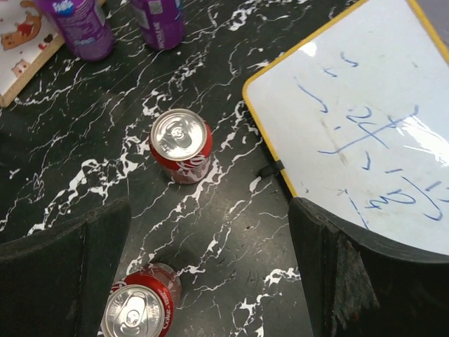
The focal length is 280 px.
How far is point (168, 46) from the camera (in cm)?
40.2
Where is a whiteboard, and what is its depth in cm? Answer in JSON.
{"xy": [349, 108], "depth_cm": 32.1}
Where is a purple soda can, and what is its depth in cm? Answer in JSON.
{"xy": [159, 17], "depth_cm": 34.3}
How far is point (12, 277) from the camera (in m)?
0.062
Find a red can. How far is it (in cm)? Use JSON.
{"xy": [179, 140], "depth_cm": 26.9}
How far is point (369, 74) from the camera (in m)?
0.309
